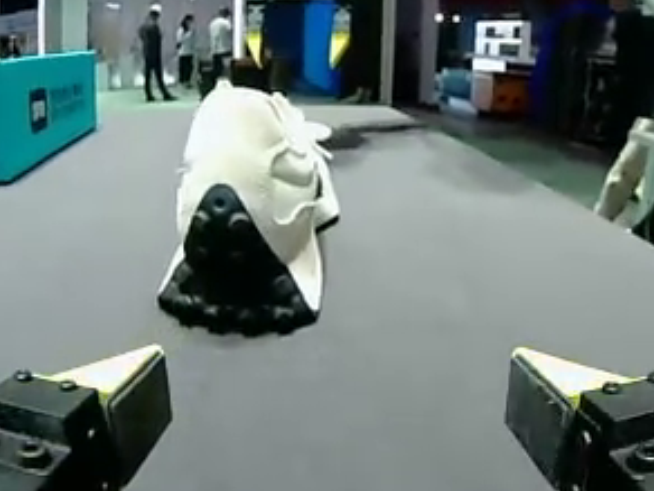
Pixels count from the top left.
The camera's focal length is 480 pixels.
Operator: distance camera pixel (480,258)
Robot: 33.9 centimeters
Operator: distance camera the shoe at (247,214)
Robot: 22.3 centimeters
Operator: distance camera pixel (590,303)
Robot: 27.1 centimeters
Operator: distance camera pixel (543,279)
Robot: 30.6 centimeters
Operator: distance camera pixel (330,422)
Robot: 19.0 centimeters
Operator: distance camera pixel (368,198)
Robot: 46.5 centimeters
